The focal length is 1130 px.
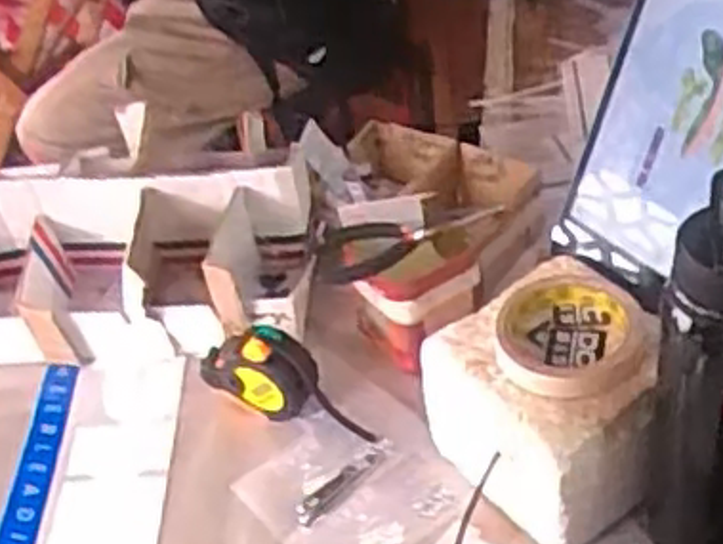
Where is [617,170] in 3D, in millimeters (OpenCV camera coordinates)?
(179, -71, 787)

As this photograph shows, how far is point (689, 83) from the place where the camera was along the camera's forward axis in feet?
2.426

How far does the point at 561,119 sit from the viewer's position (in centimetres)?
123.1

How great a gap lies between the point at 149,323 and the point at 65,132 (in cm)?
105.9

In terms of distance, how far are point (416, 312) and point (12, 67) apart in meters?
1.467

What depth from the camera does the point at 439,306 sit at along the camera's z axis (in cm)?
87.5

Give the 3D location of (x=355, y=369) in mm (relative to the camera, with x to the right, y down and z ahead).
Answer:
(-5, 79, 924)

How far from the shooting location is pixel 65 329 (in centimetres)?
93.4

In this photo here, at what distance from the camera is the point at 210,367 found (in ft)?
2.888

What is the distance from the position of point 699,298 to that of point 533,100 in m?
0.690

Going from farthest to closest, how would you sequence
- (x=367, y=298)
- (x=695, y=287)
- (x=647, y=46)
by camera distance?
(x=367, y=298), (x=647, y=46), (x=695, y=287)

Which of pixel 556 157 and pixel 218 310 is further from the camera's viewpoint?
pixel 556 157

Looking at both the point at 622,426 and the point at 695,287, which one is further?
the point at 622,426

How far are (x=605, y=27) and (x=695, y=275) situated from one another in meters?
0.874

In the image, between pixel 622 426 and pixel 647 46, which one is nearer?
pixel 622 426

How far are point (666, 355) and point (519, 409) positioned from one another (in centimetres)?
10.2

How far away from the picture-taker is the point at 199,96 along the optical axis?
1784 millimetres

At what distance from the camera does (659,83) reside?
77.8 cm

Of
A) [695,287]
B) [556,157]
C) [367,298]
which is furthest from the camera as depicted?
[556,157]

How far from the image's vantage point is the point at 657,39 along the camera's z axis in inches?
30.19

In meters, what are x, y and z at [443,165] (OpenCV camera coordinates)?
(0.075, -0.097, 1.038)

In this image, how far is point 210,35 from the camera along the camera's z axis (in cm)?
175.0

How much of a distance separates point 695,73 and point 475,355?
235 millimetres
